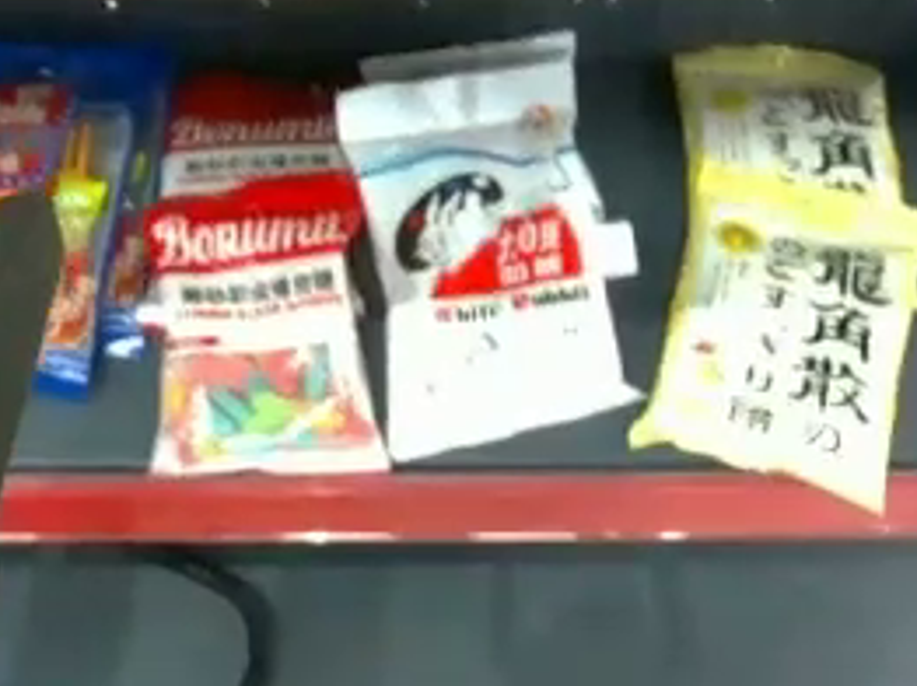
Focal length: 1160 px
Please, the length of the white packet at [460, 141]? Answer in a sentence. In real life, the white packet at [460, 141] is about 21.2 cm long.
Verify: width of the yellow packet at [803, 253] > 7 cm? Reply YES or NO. YES.
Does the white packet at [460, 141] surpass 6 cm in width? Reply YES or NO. YES.
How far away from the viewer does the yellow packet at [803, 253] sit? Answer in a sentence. The yellow packet at [803, 253] has a depth from the camera of 67.2 cm.
